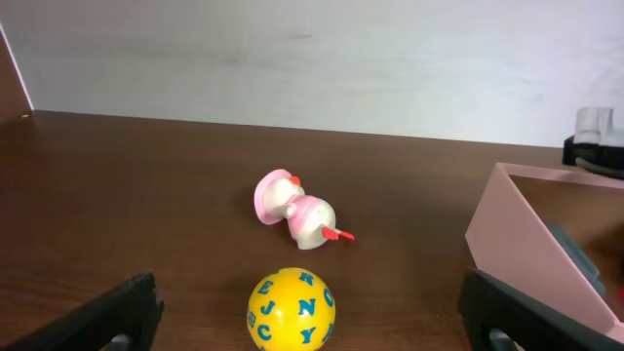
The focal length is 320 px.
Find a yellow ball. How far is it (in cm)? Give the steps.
Position in the image: (291, 310)
Opposite edges: (248, 309), (334, 309)
Span in pixels = 334 − 248 = 86 px
True span ≈ 6.5 cm
Distance from the camera = focal length × true span / span in pixels = 320 × 6.5 / 86 = 24.2 cm
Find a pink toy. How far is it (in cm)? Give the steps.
Position in the image: (283, 201)
Opposite edges: (260, 183), (326, 239)
Span in pixels = √((326 − 260)² + (239 − 183)²) = 87 px
True span ≈ 9.9 cm
Distance from the camera = focal length × true span / span in pixels = 320 × 9.9 / 87 = 36.4 cm
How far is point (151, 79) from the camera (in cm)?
57.5
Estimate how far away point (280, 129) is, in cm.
61.0
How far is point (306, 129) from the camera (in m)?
0.620
